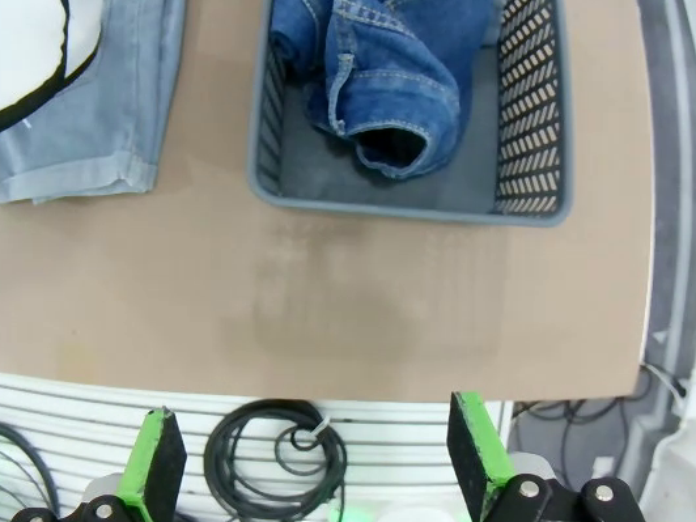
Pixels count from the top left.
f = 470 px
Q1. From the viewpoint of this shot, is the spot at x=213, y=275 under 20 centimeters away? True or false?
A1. false

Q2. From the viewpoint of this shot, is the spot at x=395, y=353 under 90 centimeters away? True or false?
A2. true

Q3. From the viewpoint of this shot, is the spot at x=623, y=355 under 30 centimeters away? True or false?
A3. false

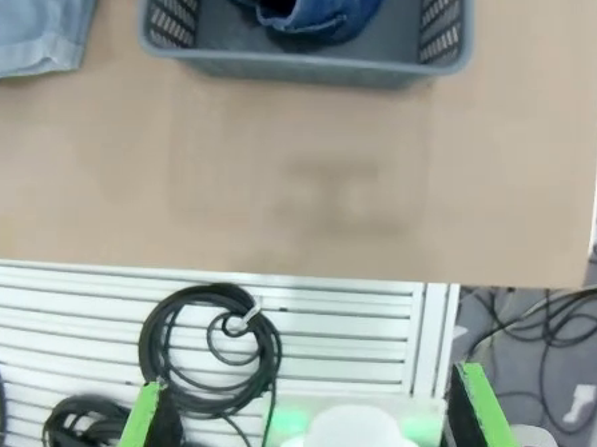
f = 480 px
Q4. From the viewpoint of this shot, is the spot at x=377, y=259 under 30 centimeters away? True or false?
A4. false

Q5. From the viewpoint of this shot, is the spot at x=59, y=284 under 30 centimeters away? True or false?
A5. false

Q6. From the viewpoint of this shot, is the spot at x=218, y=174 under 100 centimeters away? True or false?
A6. true

